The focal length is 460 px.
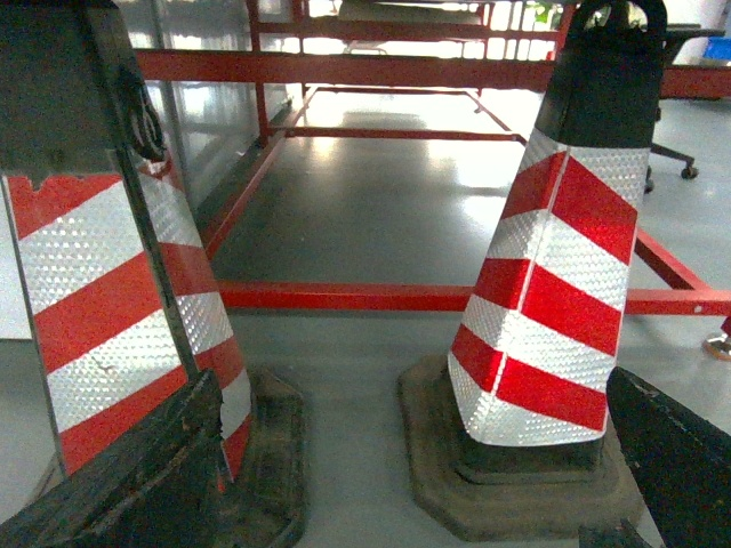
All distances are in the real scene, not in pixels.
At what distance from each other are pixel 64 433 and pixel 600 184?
25.00 inches

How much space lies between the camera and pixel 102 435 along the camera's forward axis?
48.9cm

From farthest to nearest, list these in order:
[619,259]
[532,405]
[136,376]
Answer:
[532,405] > [619,259] > [136,376]

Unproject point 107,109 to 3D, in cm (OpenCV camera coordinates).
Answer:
(-22.2, -14.7, 38.1)

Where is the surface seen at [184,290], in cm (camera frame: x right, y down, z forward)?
(-19.9, 0.6, 48.0)

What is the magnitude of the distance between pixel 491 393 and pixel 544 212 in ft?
0.823

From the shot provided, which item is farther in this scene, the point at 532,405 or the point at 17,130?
the point at 532,405

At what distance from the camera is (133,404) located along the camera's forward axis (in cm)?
48.3

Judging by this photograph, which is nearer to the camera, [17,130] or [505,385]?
[17,130]

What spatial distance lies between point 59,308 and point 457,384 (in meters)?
0.537

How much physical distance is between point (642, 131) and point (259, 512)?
644mm

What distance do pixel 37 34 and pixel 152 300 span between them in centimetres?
23.1

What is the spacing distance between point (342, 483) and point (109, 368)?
0.392 metres

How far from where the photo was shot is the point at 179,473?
76 mm

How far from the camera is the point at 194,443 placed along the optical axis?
0.081m

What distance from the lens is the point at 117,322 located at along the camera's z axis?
0.450 metres

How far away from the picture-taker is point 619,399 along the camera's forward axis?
0.109m

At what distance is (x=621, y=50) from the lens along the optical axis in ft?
1.516

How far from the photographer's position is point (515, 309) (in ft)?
1.874

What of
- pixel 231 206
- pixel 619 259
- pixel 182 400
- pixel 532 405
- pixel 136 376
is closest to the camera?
pixel 182 400

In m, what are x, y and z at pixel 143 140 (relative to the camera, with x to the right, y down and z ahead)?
(-0.216, -0.134, 0.428)

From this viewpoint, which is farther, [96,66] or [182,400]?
[96,66]

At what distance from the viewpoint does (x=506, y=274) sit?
0.593m
